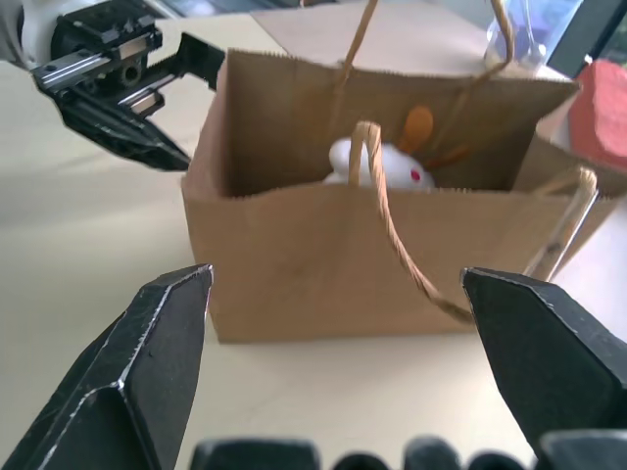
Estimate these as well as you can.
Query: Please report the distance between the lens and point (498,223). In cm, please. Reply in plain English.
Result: Point (498,223) lies at roughly 17.2 cm from the camera.
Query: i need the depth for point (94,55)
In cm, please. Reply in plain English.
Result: The range from the camera to point (94,55) is 20.2 cm.
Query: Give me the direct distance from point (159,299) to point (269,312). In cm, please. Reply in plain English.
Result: Straight-line distance, point (159,299) to point (269,312): 14.8 cm.
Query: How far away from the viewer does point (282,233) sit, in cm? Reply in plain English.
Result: The depth of point (282,233) is 17.1 cm.
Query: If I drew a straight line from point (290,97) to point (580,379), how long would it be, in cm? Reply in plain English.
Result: The straight-line distance between point (290,97) and point (580,379) is 21.2 cm.
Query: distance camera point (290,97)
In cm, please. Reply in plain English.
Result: Point (290,97) lies at roughly 23.6 cm from the camera.
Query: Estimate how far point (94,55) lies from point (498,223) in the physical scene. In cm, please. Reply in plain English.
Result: The distance of point (498,223) from point (94,55) is about 21.9 cm.
